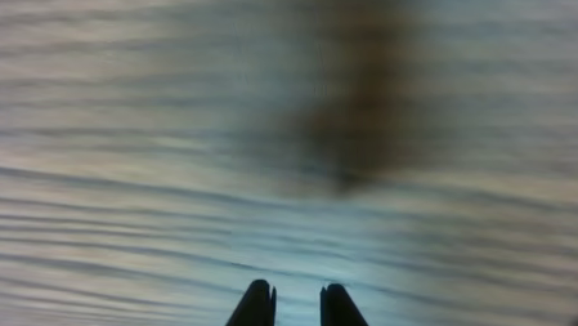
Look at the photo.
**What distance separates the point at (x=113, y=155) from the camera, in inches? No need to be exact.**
about 5 inches

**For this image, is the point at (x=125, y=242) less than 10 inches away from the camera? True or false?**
true

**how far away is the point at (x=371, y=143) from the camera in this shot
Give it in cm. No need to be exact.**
about 11 centimetres

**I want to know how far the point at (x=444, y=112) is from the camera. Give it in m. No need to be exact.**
about 0.10 metres

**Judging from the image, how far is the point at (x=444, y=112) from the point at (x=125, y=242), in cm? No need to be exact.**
about 10 centimetres

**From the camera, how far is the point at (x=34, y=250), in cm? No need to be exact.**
about 14 centimetres

